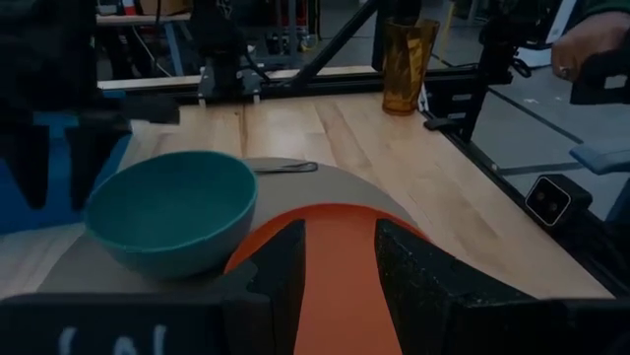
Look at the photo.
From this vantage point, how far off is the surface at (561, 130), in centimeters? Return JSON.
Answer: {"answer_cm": 231.2}
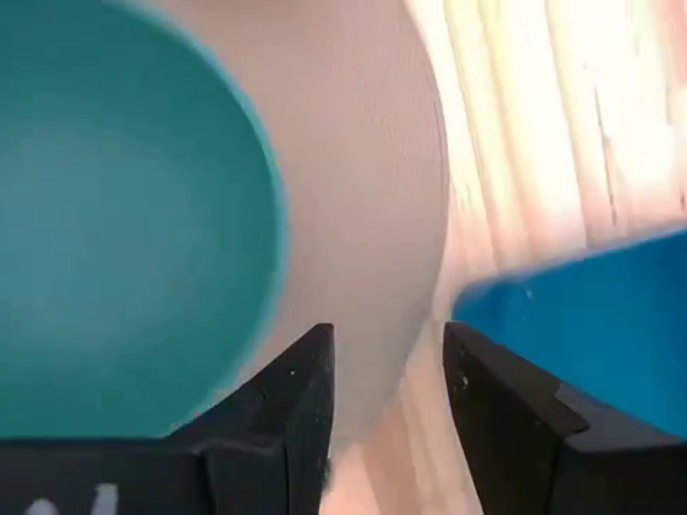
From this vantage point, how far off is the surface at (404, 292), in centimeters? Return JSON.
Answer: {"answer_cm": 21.9}
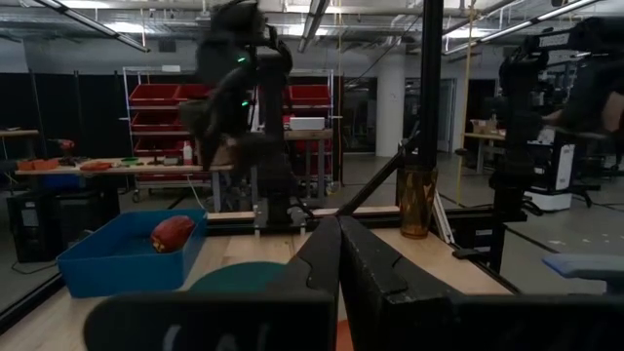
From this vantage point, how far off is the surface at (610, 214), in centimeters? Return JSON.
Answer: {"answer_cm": 347.2}
